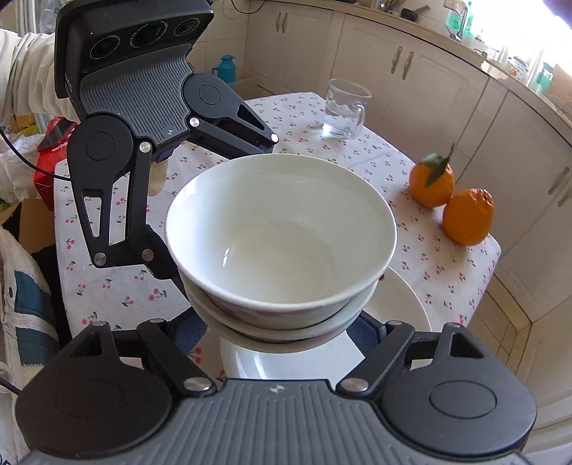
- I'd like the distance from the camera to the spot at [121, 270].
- In camera coordinates, the spot at [121, 270] has a depth of 244 mm.
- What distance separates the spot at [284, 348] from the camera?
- The depth of the spot at [284, 348] is 97 mm.
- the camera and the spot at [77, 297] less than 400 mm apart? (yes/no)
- Yes
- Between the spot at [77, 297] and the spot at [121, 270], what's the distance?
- The vector from the spot at [77, 297] to the spot at [121, 270] has a length of 60 mm.
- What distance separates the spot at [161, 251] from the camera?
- Looking through the camera, the spot at [161, 251] is about 135 mm away.
